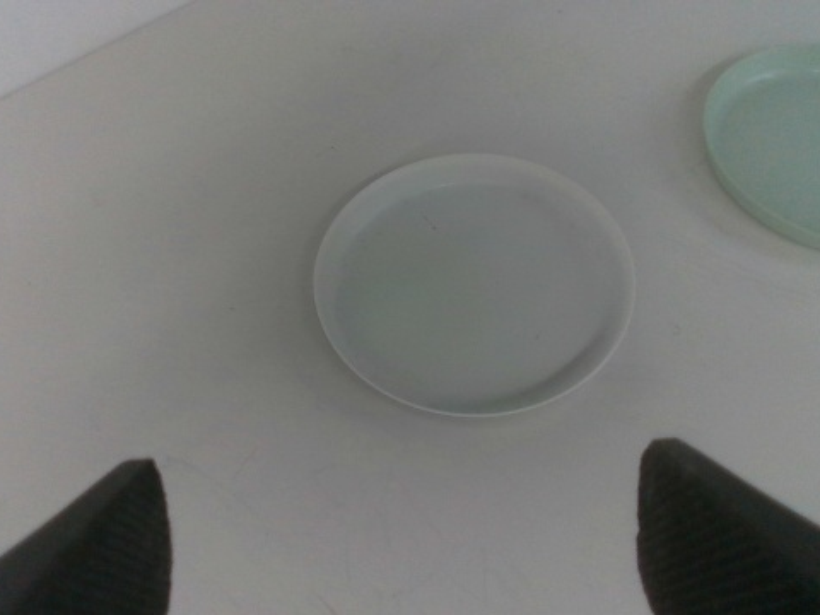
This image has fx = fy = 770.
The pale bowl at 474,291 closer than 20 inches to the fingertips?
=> yes
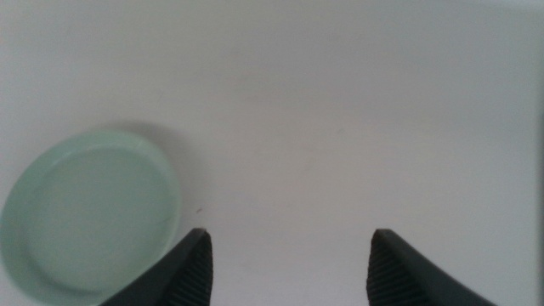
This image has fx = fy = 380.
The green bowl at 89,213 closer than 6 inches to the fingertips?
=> no
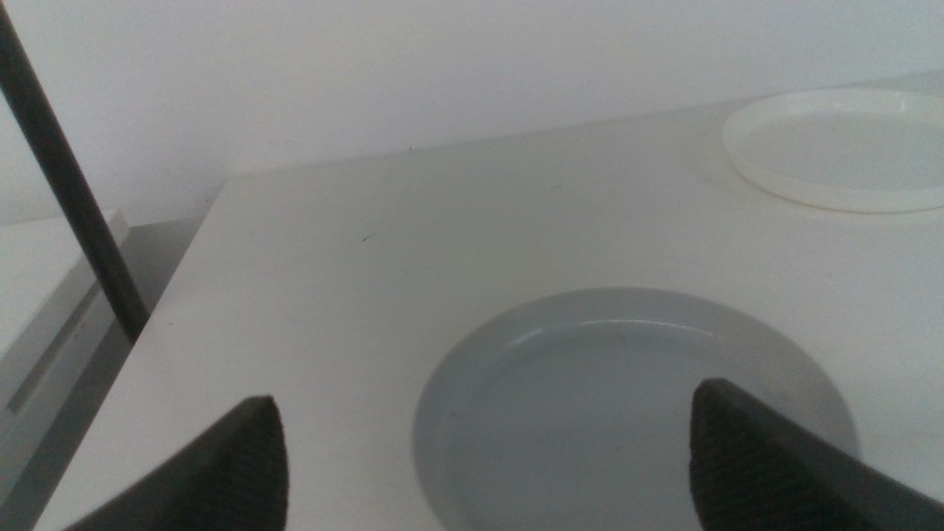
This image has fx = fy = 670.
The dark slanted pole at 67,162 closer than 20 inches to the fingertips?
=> yes
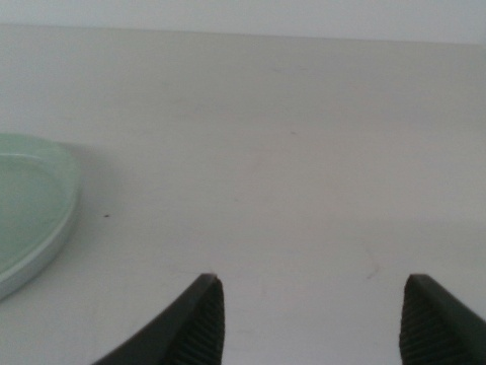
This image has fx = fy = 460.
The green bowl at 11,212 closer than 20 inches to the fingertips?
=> yes
